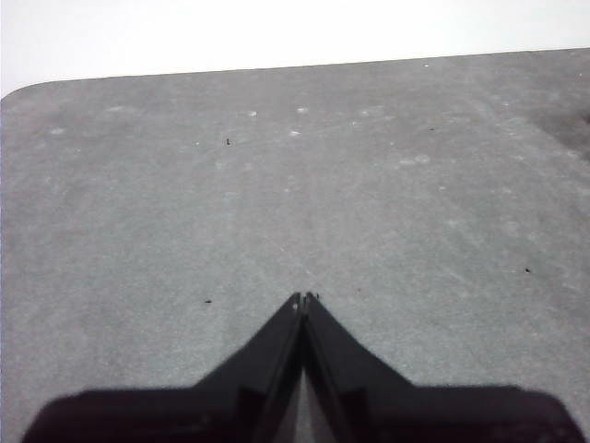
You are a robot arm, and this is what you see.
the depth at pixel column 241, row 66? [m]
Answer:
Looks like 0.653 m.
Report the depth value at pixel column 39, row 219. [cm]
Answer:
About 35.4 cm.
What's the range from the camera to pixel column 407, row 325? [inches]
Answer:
10.0 in, roughly.
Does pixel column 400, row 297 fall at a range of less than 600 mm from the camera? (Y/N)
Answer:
Y
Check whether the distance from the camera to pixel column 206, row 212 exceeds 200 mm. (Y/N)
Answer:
Y
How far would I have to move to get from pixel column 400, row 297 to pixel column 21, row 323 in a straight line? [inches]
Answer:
That's roughly 9.5 in.
